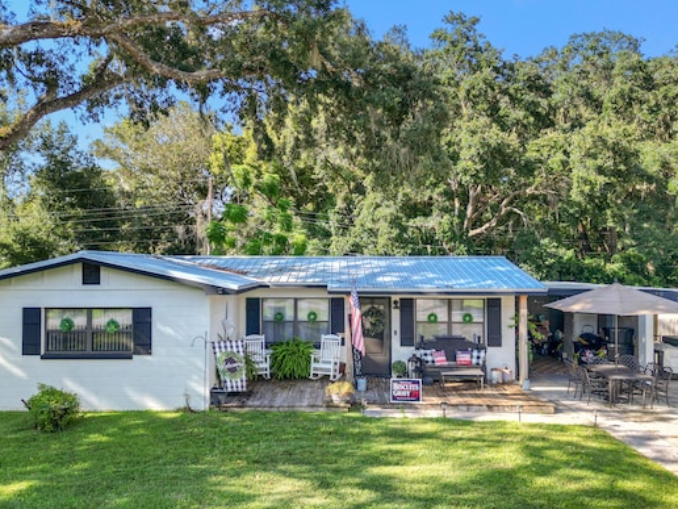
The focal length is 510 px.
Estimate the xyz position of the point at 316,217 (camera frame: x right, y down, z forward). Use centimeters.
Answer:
(-129, -204, 2850)

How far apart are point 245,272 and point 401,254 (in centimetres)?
1047

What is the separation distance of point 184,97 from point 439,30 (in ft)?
48.9

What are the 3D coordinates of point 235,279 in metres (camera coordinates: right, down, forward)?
(-2.30, 0.56, 11.32)

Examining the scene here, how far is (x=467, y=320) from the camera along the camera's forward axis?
41.0 ft

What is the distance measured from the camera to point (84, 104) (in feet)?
41.9

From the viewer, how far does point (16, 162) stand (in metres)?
25.6

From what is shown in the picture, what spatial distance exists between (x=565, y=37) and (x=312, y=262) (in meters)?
21.5

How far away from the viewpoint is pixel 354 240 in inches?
951

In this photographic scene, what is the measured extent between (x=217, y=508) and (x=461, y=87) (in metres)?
21.0

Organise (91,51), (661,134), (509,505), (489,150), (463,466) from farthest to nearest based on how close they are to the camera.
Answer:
(661,134) > (489,150) > (91,51) > (463,466) > (509,505)

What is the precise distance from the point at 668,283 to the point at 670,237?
8.61 feet

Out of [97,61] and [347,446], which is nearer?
[347,446]

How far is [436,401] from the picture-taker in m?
10.2

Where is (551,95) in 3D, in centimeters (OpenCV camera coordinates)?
(1045, -783, 2550)

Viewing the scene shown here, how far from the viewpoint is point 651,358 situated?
12866mm

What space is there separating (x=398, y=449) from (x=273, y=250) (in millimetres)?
17284

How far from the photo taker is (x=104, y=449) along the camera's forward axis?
7.54 meters

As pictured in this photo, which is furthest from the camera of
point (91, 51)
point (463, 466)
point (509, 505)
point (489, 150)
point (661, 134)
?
point (661, 134)

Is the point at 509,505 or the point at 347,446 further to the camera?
the point at 347,446

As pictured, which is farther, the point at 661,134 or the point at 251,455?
the point at 661,134

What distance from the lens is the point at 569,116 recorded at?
25721 millimetres

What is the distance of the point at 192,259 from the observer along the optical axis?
15491 millimetres
